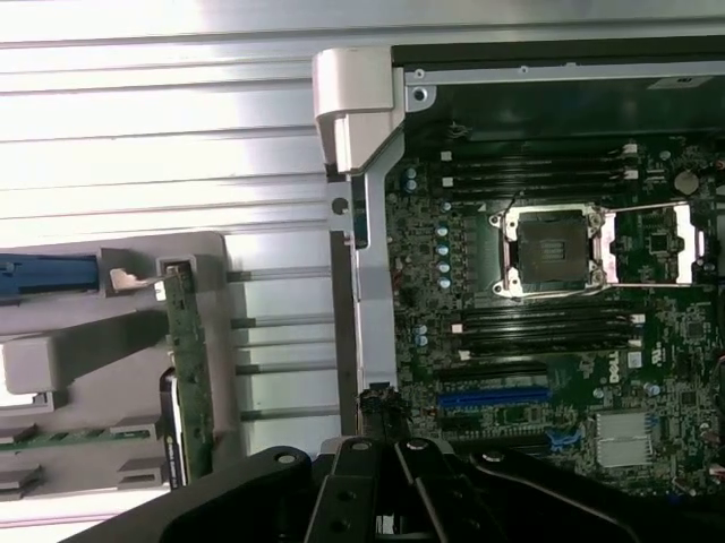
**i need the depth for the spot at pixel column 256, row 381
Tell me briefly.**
About 0.379 meters.

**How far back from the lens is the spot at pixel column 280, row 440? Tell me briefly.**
Close to 0.380 meters.

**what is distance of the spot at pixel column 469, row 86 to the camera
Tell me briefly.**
Estimated at 0.216 meters.

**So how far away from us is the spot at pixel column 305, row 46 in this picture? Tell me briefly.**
About 0.368 meters.

